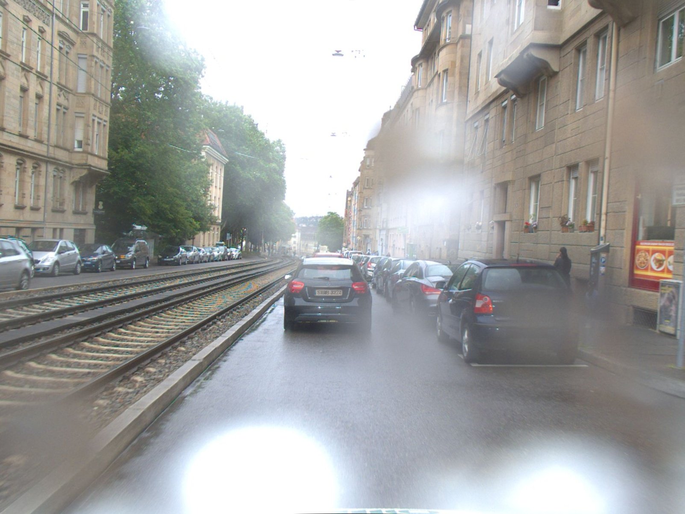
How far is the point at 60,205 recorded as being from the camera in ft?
138

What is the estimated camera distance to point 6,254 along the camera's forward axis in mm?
18085

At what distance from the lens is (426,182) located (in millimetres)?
49343

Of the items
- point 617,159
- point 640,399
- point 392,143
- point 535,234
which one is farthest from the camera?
point 392,143

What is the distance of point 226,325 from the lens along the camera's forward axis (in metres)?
14.2

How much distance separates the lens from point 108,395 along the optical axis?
726cm

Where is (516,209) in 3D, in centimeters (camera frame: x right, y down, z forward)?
(628, -163, 2493)

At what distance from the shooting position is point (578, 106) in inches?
782

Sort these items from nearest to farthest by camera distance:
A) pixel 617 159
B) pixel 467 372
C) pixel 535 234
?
1. pixel 467 372
2. pixel 617 159
3. pixel 535 234

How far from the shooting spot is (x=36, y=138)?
127 feet

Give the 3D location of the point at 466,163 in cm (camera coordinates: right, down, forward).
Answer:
(621, -445, 3451)

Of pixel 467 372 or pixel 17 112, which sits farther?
pixel 17 112

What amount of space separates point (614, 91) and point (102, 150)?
1459 inches

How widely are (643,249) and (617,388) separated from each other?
26.8 ft

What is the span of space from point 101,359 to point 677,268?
10543mm

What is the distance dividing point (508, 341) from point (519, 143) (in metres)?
16.8

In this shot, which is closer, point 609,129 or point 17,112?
point 609,129

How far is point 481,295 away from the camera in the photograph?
9.75 meters

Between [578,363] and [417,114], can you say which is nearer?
[578,363]

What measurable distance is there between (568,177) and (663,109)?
565cm

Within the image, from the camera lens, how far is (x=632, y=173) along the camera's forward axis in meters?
15.6

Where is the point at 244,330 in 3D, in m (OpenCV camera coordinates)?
(-1.83, 1.30, 12.88)

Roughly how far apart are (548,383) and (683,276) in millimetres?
5729
